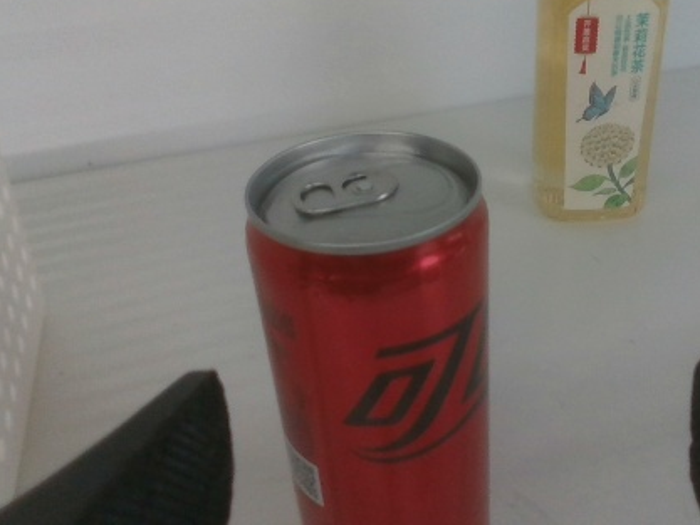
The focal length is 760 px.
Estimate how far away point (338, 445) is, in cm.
18.4
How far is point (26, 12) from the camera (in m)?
0.46
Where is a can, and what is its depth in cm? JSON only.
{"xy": [375, 343], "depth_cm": 16.5}
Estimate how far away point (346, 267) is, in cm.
15.6
